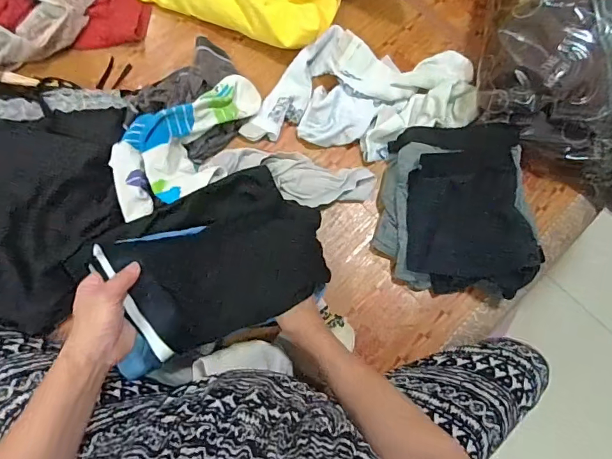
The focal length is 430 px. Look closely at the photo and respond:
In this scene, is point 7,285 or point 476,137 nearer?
point 7,285

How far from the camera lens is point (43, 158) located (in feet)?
2.031

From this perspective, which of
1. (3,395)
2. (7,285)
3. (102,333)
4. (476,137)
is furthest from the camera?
(476,137)

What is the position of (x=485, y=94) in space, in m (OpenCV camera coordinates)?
(0.281, -0.211, 0.679)

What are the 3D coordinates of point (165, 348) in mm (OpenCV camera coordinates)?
(-165, 139, 508)

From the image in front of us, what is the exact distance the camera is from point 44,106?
642 mm

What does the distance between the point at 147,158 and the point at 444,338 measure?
52.9 cm

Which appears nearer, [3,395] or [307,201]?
[3,395]

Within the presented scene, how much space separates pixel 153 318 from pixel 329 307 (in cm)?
27.0

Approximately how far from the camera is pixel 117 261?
50.9cm

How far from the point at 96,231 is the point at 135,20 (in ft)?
1.408

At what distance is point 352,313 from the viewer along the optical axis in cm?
66.7

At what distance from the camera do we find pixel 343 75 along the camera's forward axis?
2.424 ft

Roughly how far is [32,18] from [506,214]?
841 mm

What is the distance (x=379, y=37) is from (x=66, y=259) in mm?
641

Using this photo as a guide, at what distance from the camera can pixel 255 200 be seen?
0.657 meters

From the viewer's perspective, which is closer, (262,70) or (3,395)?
(3,395)

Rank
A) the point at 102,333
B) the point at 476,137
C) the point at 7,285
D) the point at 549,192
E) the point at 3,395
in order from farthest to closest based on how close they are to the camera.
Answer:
the point at 549,192
the point at 476,137
the point at 7,285
the point at 3,395
the point at 102,333

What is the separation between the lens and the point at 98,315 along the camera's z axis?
0.456 meters

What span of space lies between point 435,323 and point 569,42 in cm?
44.4

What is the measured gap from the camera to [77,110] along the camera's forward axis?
65.8 cm

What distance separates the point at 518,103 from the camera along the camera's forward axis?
0.644m

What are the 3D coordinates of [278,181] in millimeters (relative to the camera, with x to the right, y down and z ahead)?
(-43, -75, 681)
